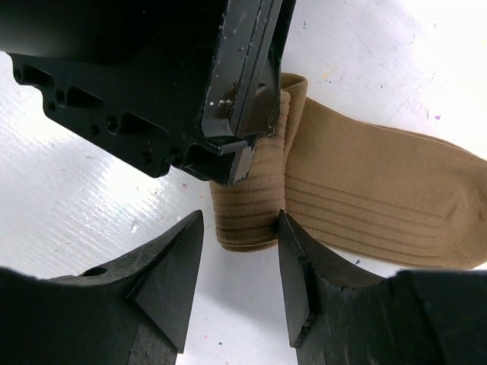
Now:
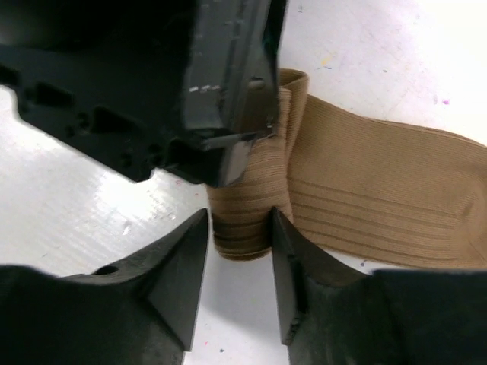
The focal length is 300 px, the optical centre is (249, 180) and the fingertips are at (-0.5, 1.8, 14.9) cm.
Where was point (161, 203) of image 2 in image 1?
[167, 204]
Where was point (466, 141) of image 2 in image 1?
[452, 147]
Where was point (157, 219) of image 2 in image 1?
[163, 219]
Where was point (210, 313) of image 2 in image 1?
[211, 304]
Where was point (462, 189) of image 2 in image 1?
[447, 192]
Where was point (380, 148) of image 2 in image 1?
[373, 151]
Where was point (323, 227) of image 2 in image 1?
[317, 223]
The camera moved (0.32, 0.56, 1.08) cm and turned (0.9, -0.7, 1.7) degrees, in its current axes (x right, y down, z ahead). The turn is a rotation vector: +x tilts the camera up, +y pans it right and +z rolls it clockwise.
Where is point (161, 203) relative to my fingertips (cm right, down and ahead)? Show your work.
Match in image 1: (167, 204)
Lens distortion: small, but the parallax is too slight for a reliable depth
Depth by eye ~ 16.5 cm
Right of the camera = (x - centre x) * depth / focal length = (161 - 249) * 16.5 / 300 = -4.8 cm
Down from the camera = (y - centre y) * depth / focal length = (203 - 180) * 16.5 / 300 = 1.3 cm
From the fingertips = (right, down, depth) - fingertips = (-4.8, 1.3, 16.5) - (-0.5, 1.8, 14.9) = (-4.3, -0.5, 1.6) cm
Would closing now pinch that exact spot? maybe
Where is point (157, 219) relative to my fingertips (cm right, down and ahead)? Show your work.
Match in image 1: (163, 219)
Lens distortion: small
Without the rotation = (163, 219) rotated by (-0.9, 0.7, -1.7) degrees = (168, 226)
Shift in x = 168 - 157 = 11 px
Pixels from centre = 168 - 249 = -81 px
Depth = (focal length * move right - pixels from centre * move ahead) / shift = (300 * 0.32 - (-81) * 1.08) / 11 = (96 - (-87.48)) / 11 = 183.48 / 11 = 16.7 cm
Right of the camera = (x - centre x) * depth / focal length = (157 - 249) * 16.7 / 300 = -5.1 cm
Down from the camera = (y - centre y) * depth / focal length = (219 - 180) * 16.7 / 300 = 2.2 cm
From the fingertips = (right, down, depth) - fingertips = (-5.1, 2.2, 16.7) - (-0.5, 1.8, 14.9) = (-4.6, 0.4, 1.8) cm
Would closing now pinch that exact spot? maybe
